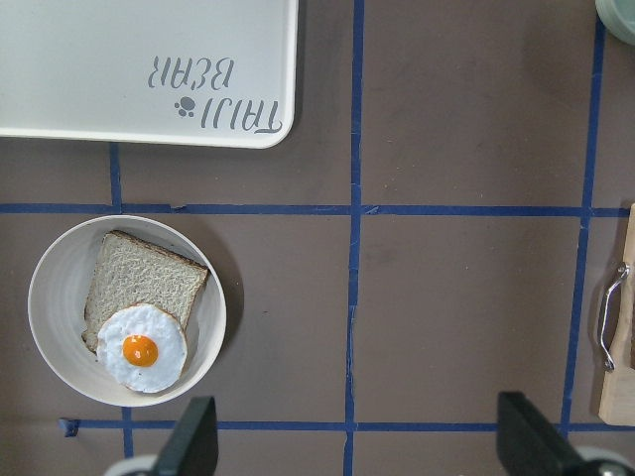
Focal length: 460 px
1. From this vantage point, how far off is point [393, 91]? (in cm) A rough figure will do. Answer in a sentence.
The estimated depth of point [393, 91] from the camera is 46 centimeters.
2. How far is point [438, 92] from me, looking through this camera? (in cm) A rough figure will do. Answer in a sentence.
Relative to the camera, point [438, 92] sits at a depth of 46 centimeters.
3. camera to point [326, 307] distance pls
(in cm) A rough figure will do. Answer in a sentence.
Point [326, 307] lies at roughly 49 centimeters from the camera.
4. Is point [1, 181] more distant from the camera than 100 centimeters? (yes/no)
no
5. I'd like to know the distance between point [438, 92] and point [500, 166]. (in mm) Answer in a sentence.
Taking depth into account, point [438, 92] and point [500, 166] are 98 millimeters apart.
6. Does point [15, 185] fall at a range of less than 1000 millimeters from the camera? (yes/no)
yes
